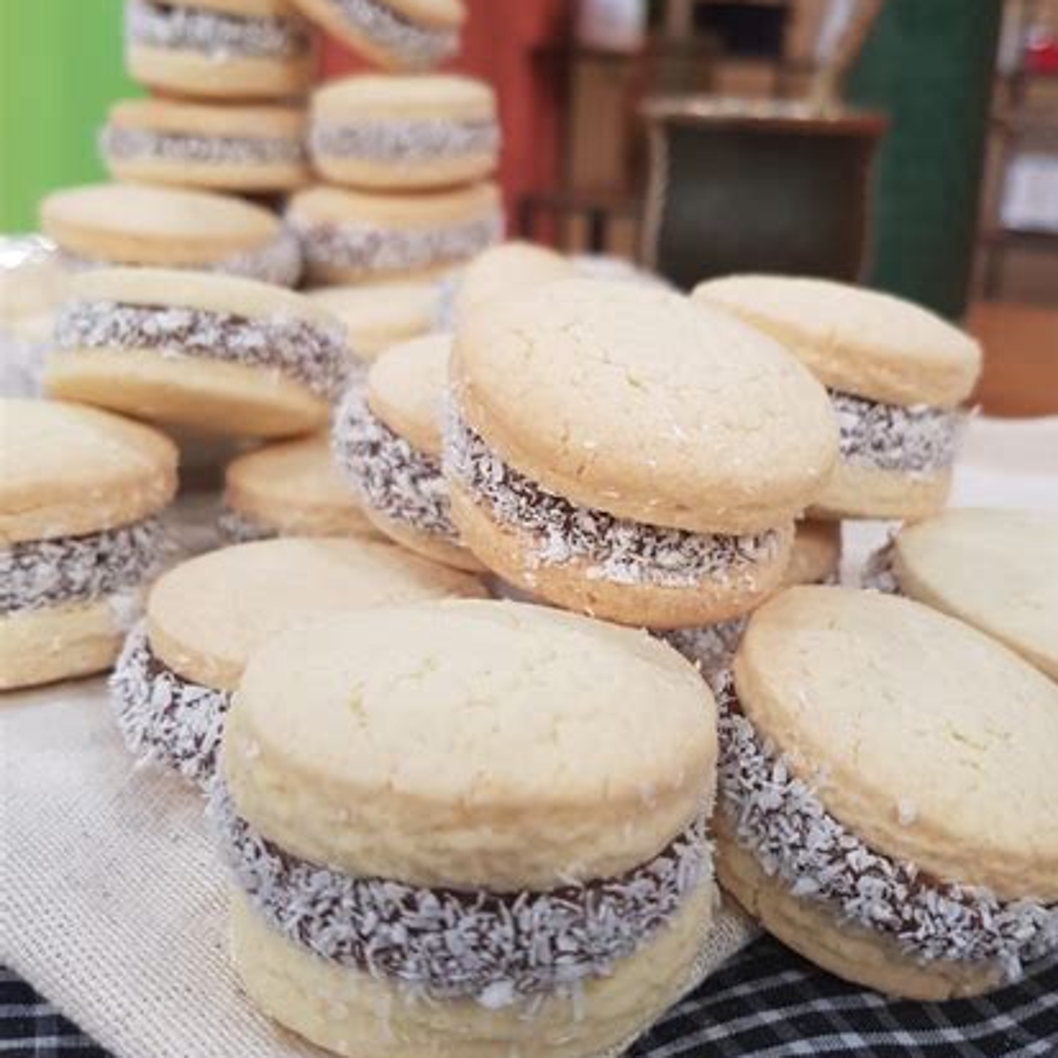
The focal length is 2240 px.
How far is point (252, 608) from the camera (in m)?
0.32
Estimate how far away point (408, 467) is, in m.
0.33
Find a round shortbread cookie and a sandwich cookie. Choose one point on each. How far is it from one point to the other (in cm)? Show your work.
Round shortbread cookie: pixel (472, 746), depth ≈ 26.9 cm
Sandwich cookie: pixel (467, 833), depth ≈ 26.6 cm
Offset across the image ≈ 1.0 cm
Depth offset = 26.9 − 26.6 = 0.3 cm
Distance = √(offset across the image² + depth offset²) = √(1.0² + 0.3²) = 1.0 cm
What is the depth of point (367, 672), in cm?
27.7
